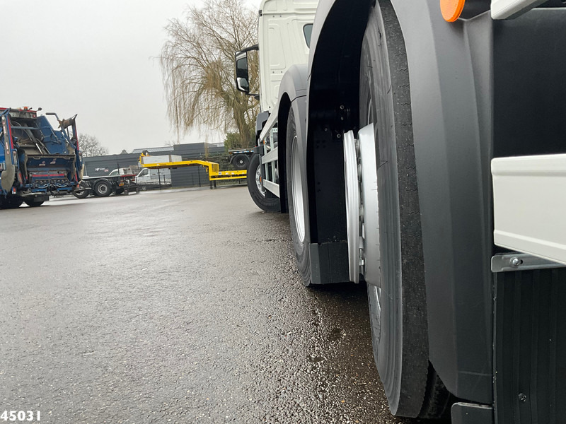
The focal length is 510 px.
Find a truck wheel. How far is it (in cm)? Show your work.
Location: (298, 201)
Edge pixels: (291, 109), (305, 285)
Span in pixels = sqrt((305 - 291)**2 + (285 - 109)**2) = 177 px
Physical span ~ 100.0 cm
Depth = focal length * physical span / span in pixels = 510 * 100.0 / 177 = 288.1 cm
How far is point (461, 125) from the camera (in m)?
2.016
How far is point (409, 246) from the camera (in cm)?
209.5
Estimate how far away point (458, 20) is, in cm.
201.8
